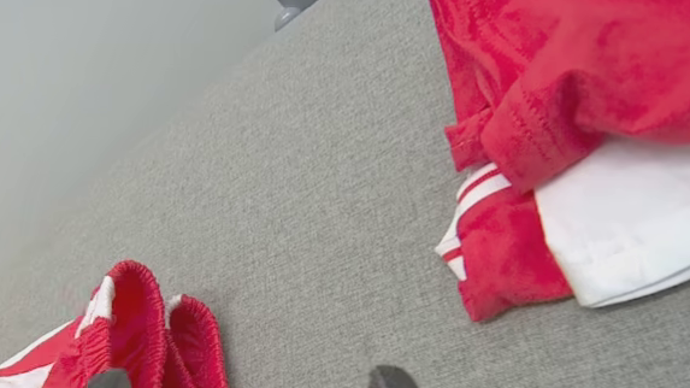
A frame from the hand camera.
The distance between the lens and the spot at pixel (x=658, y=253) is 0.18 metres.
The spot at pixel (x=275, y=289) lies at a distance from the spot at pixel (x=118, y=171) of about 0.28 metres.
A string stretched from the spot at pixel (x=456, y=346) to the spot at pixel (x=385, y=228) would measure 0.07 metres.
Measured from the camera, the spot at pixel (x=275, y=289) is 0.28 metres away.
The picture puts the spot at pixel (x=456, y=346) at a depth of 0.21 metres.
